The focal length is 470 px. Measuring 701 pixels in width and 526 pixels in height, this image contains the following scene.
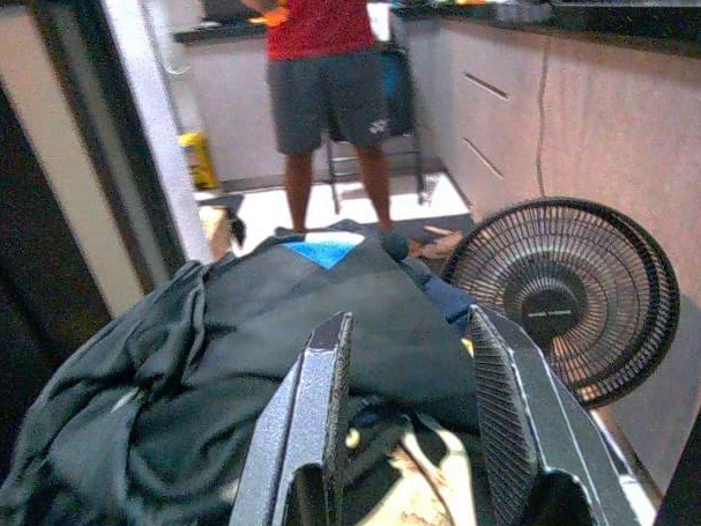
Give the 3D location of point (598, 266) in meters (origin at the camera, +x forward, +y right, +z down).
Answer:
(0.669, 0.353, 0.005)

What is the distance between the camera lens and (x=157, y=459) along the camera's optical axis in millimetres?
213

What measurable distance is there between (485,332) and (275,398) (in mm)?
45

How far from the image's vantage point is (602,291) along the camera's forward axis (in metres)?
0.673

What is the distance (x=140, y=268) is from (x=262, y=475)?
105.7 centimetres

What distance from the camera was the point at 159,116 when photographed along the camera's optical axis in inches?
44.56

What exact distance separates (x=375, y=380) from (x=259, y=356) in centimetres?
5.9

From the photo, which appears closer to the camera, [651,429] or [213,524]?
[213,524]

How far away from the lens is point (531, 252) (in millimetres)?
680

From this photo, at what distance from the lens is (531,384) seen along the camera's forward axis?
81 millimetres

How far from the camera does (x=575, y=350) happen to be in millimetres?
691

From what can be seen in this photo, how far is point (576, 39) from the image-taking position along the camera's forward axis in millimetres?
925

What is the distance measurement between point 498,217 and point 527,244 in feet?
0.187

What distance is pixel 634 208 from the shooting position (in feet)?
2.654

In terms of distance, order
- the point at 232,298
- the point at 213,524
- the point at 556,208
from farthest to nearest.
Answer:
the point at 556,208
the point at 232,298
the point at 213,524

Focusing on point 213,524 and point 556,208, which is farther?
point 556,208

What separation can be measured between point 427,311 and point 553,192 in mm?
949

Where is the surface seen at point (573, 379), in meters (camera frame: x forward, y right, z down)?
(0.702, 0.332, 0.174)

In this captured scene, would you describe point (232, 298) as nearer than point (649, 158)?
Yes

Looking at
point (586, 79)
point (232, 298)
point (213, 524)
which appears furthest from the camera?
point (586, 79)

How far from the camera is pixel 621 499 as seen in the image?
6.4cm

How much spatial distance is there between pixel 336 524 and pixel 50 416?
0.816 ft

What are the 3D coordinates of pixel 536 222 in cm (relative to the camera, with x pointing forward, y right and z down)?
(67.4, 26.6, -5.8)
